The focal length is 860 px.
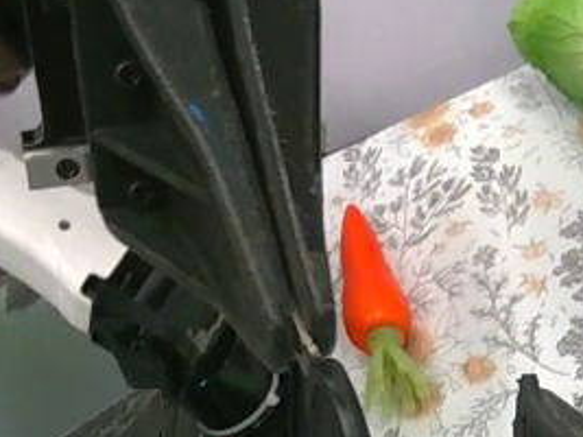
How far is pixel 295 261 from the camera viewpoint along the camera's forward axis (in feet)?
0.540

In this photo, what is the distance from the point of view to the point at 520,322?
50.3 cm

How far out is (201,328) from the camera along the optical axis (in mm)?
492

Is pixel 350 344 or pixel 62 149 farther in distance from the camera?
pixel 350 344

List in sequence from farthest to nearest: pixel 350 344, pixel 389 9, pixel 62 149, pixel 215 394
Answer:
1. pixel 389 9
2. pixel 350 344
3. pixel 215 394
4. pixel 62 149

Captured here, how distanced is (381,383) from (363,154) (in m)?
0.284

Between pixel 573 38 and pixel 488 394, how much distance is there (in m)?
0.245

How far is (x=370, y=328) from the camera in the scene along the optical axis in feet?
1.705

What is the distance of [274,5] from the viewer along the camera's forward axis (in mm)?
184

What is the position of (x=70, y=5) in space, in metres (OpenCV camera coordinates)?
(-0.048, -0.046, 0.196)

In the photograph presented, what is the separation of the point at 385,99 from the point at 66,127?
0.578 meters

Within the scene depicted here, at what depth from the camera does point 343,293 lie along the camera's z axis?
0.560 m

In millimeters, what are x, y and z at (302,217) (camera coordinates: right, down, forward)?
(2, 0, 168)

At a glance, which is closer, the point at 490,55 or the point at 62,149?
the point at 62,149

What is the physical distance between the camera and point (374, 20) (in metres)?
0.734

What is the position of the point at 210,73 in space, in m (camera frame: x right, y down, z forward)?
(-0.016, -0.028, 0.175)

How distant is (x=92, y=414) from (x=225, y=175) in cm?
54.3

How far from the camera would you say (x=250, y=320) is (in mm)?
167

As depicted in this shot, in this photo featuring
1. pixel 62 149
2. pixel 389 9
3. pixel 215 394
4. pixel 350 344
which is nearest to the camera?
pixel 62 149

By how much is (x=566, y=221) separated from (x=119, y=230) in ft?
1.307

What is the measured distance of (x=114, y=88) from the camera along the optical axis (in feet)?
0.671

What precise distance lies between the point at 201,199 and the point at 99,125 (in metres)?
0.038
